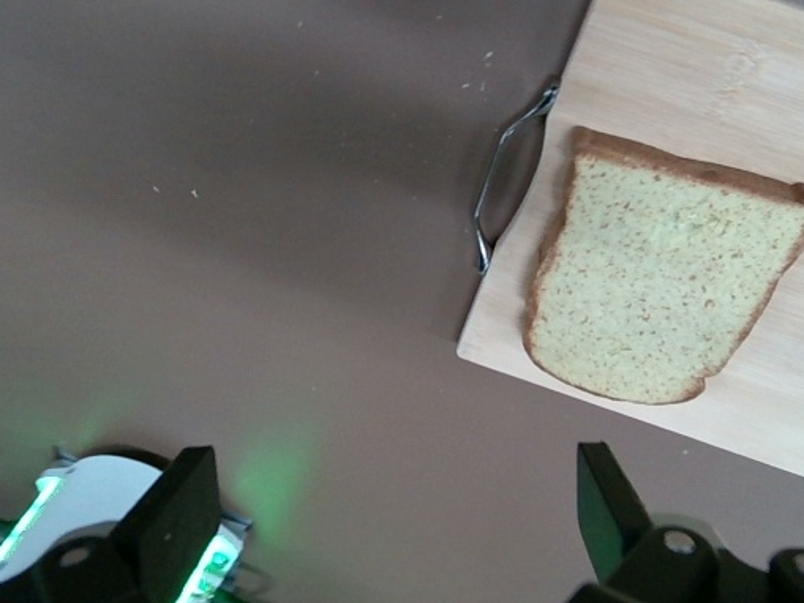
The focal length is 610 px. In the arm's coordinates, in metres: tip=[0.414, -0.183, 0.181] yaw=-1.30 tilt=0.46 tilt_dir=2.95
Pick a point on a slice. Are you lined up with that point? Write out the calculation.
Slice: at (668, 250)
Where the gripper would land: (489, 173)
Gap right in the image ~ 0.091 m
Gap up in the image ~ -0.021 m
Image right, in the arm's axes = (cos(yaw), sin(yaw)) = (cos(-1.30), sin(-1.30)) = (0.267, -0.964)
Image up, in the arm's axes = (-sin(yaw), cos(yaw)) = (0.964, 0.267)
Move = gap right * image right + gap up * image up = 0.091 * (0.267, -0.964) + (-0.021) * (0.964, 0.267) = (0.004, -0.093) m
Goal = tip + move = (0.414, -0.183) + (0.004, -0.093) = (0.418, -0.276) m
Length of the move = sqrt(0.004**2 + (-0.093)**2) = 0.093 m
Lined up (within 0.02 m)? 0.093 >= 0.02, so no
